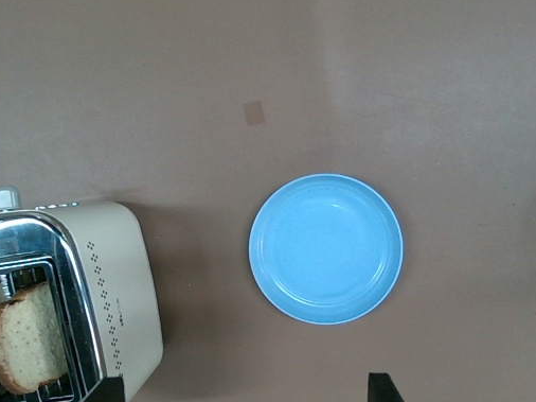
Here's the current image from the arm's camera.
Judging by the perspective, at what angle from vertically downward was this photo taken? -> About 6 degrees
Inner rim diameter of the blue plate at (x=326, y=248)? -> About 19 cm
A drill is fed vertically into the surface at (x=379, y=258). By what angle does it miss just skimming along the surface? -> About 80 degrees
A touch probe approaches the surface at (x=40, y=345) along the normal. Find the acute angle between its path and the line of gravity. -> About 78 degrees
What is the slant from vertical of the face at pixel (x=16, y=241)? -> About 90 degrees
